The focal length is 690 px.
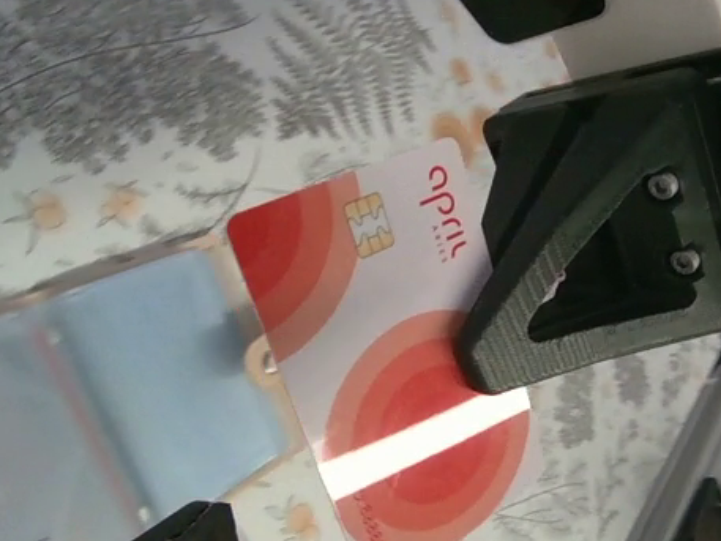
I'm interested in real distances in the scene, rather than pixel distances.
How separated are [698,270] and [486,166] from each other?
0.31 meters

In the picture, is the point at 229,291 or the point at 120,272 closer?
the point at 120,272

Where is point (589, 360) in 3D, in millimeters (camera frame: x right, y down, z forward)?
(53, 21, 152)

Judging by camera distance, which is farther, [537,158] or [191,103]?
[191,103]

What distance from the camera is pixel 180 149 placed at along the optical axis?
0.31 meters

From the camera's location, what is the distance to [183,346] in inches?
11.09

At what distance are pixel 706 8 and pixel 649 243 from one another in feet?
0.19

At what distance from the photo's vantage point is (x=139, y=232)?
292mm

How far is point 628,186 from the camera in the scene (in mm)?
147

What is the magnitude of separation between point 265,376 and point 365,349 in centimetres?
17.6

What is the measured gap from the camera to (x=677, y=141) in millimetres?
149

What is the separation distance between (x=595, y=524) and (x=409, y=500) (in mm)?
376

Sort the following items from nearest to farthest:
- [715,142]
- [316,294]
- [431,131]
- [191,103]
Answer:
[316,294] < [715,142] < [191,103] < [431,131]

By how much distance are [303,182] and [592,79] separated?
7.51 inches

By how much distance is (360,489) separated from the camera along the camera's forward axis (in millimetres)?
135

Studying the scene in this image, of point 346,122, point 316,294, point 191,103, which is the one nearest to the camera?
point 316,294

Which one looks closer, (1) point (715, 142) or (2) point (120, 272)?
(1) point (715, 142)

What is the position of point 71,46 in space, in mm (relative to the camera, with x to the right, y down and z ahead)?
(-113, -89, 291)

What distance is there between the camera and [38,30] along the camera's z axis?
284mm

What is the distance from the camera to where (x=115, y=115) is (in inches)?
11.68

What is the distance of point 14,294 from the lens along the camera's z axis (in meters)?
0.26

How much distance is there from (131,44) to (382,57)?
15.6 centimetres

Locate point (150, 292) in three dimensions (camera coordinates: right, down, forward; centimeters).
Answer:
(-8.0, 0.9, 27.8)
